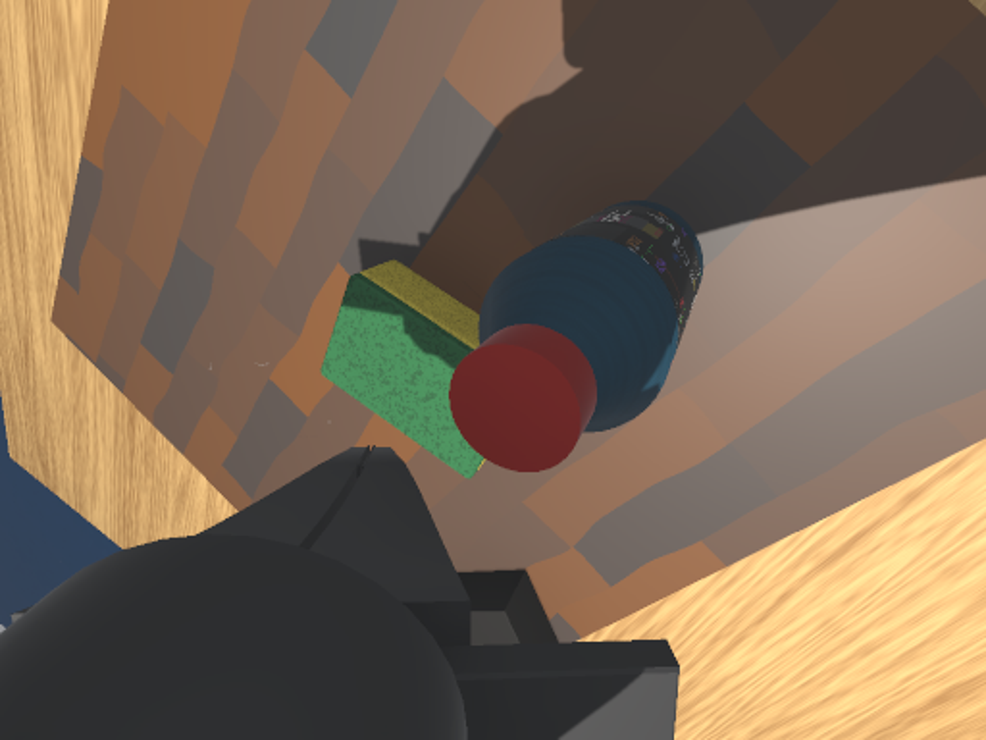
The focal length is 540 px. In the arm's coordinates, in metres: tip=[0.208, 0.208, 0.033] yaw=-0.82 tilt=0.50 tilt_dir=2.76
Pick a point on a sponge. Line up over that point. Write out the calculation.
Sponge: at (405, 357)
Spot straight below the gripper: (515, 332)
Gap right in the image: about -0.039 m
Gap up in the image: about -0.006 m
Image right, in the arm's axes = (cos(yaw), sin(yaw)) = (cos(-0.82), sin(-0.82)) = (0.682, -0.731)
Image up, in the arm's axes = (-sin(yaw), cos(yaw)) = (0.731, 0.682)
Move = gap right * image right + gap up * image up = -0.039 * (0.682, -0.731) + (-0.006) * (0.731, 0.682) = (-0.031, 0.024) m
Target = tip + move = (0.208, 0.208) + (-0.031, 0.024) = (0.177, 0.232) m
Length of the move = sqrt((-0.031)^2 + 0.024^2) = 0.039 m
Already lined up (within 0.02 m)? 0.039 >= 0.02, so no
